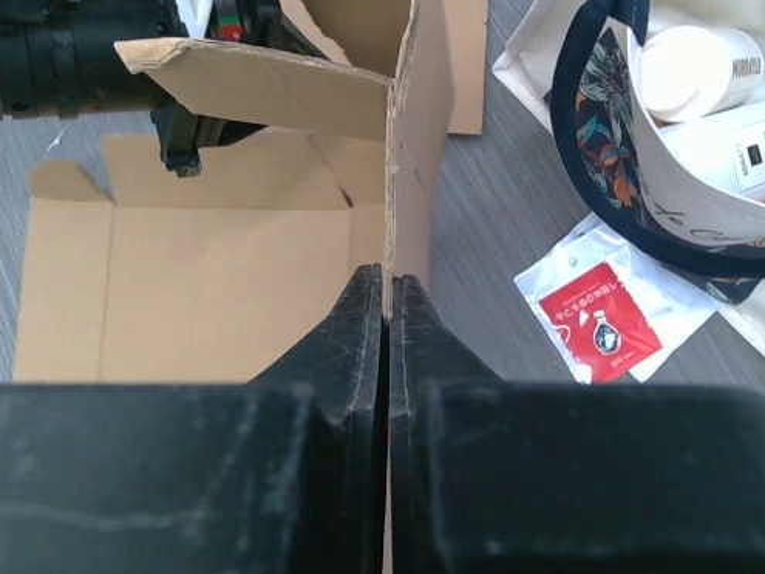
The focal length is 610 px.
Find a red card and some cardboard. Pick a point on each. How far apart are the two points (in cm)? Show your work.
Red card: pixel (597, 317), depth ≈ 47.5 cm
Cardboard: pixel (167, 279), depth ≈ 41.1 cm
Gap in the image plane ≈ 31.6 cm
Depth gap = 47.5 - 41.1 = 6.4 cm
Distance = sqrt(gap in the image plane^2 + depth gap^2) = sqrt(31.6^2 + 6.4^2) = 32.2 cm
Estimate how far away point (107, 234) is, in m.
0.427
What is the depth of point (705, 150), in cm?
43.2
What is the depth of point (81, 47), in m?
0.204
